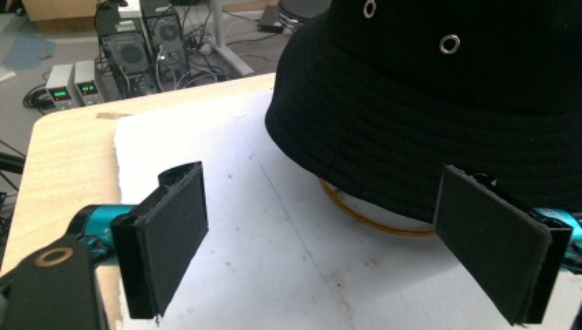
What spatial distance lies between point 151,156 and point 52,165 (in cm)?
11.2

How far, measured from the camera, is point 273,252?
24.1 cm

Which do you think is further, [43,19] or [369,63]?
[43,19]

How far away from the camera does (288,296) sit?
21.7 cm

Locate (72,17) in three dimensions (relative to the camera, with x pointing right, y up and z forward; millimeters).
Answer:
(-1412, 952, 1904)

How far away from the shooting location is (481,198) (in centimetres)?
8.0

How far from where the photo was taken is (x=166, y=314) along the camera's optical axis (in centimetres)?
20.5

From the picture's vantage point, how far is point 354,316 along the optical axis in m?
0.209

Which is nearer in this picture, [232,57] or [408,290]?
[408,290]

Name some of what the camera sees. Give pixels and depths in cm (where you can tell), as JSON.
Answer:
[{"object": "yellow ring", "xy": [364, 215]}, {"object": "hat", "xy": [445, 103], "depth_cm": 16.8}]

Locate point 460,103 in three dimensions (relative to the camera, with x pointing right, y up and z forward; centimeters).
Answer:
(9.5, 3.4, 16.7)

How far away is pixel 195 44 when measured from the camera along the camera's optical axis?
1838mm

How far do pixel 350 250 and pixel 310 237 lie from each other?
0.034 metres

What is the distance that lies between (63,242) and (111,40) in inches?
55.76

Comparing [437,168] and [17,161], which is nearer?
[437,168]

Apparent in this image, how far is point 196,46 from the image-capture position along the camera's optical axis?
1.834 meters

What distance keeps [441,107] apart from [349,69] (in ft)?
0.193

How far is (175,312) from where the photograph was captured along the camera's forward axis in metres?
0.206
